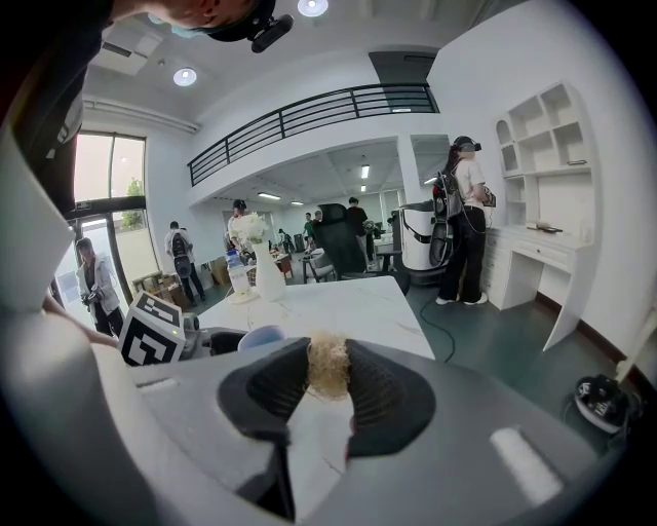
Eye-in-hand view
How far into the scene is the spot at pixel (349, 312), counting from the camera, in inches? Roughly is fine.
15 inches
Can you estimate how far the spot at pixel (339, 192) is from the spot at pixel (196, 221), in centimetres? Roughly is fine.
437 centimetres
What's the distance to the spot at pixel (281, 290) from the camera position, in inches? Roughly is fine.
20 inches
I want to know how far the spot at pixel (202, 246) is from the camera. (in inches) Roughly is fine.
141 inches
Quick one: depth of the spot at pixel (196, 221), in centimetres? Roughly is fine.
342 centimetres
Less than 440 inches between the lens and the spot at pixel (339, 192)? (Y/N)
Y
